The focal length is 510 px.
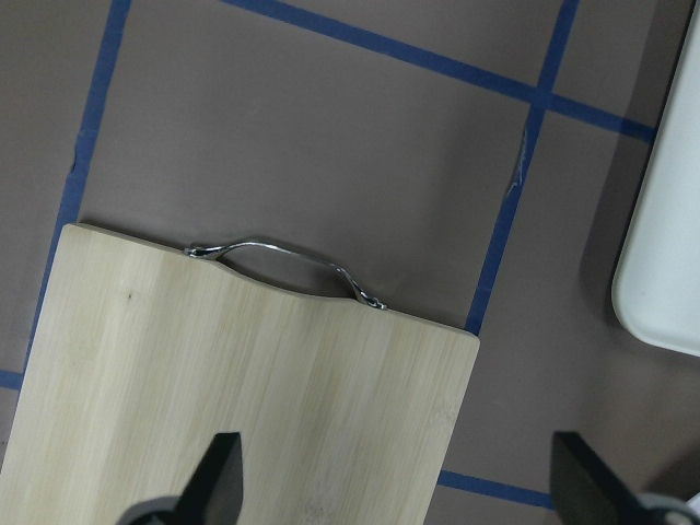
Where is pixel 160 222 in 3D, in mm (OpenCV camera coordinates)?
(-109, -22, 284)

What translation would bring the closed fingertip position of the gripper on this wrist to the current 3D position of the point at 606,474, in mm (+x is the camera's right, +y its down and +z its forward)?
(48, -8, -41)

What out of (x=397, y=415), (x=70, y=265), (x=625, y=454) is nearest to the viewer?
(x=70, y=265)

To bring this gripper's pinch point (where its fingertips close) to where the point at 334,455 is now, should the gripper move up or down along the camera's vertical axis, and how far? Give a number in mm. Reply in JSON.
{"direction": "down", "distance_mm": 55}

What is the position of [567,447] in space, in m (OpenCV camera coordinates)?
(0.057, 0.050, 0.134)

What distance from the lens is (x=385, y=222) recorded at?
0.971 ft

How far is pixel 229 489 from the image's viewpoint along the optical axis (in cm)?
13.2

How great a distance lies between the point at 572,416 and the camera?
318mm

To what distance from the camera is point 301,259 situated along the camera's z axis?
0.961 feet

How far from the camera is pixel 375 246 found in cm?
29.7

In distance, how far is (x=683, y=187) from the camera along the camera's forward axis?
308mm

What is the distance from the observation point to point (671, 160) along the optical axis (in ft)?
1.00

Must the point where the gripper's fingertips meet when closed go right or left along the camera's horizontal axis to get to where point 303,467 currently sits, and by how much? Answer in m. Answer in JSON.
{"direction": "left", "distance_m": 0.042}

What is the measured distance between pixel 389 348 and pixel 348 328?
0.088 feet

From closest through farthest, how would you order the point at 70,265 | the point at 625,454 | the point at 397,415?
the point at 70,265, the point at 397,415, the point at 625,454

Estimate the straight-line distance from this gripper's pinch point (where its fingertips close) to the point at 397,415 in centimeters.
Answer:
14.0

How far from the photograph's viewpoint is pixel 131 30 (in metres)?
0.27

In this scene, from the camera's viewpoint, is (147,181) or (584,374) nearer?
(147,181)

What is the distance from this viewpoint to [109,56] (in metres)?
0.27

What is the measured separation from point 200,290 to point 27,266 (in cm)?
9.7

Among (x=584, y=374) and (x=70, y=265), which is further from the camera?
(x=584, y=374)

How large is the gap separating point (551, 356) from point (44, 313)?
29.4cm

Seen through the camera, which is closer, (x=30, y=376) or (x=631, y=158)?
(x=30, y=376)

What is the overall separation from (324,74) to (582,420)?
263 mm

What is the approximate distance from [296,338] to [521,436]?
0.507ft

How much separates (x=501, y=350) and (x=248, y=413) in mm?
155

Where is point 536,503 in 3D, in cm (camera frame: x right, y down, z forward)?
(11.5, 15.4, 32.1)
